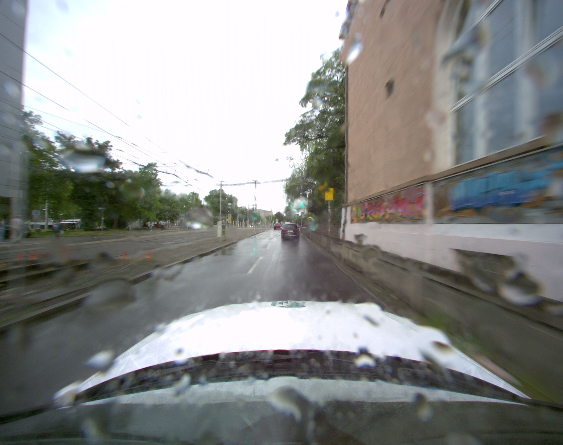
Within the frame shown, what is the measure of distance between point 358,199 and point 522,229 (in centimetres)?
864

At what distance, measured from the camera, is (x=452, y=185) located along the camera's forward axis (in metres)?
5.33

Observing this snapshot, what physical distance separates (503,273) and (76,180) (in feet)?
135

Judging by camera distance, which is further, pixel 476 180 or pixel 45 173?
pixel 45 173

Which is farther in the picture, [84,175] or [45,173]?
[45,173]

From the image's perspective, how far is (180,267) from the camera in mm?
7688

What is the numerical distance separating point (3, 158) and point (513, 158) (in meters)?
24.0

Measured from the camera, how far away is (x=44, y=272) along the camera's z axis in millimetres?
7005

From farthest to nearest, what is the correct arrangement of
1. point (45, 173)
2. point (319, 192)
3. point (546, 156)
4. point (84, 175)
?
1. point (45, 173)
2. point (84, 175)
3. point (319, 192)
4. point (546, 156)

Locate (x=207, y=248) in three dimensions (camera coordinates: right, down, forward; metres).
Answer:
(-4.56, 1.56, 12.25)

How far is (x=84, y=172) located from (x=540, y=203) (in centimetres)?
4107

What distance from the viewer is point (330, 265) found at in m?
7.45

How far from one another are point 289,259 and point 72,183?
38335 millimetres

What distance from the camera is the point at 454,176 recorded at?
526 centimetres

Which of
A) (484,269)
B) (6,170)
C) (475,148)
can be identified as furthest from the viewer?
(6,170)

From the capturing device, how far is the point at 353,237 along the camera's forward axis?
12.7 metres

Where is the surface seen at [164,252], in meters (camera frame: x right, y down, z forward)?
(-5.83, 1.49, 10.14)

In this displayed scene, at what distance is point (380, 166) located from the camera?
371 inches

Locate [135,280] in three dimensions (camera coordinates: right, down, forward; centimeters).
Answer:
(-399, 157, 562)

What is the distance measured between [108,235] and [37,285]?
28.1m

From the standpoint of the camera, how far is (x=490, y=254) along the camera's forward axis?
450 centimetres

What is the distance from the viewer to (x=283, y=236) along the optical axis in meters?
19.0
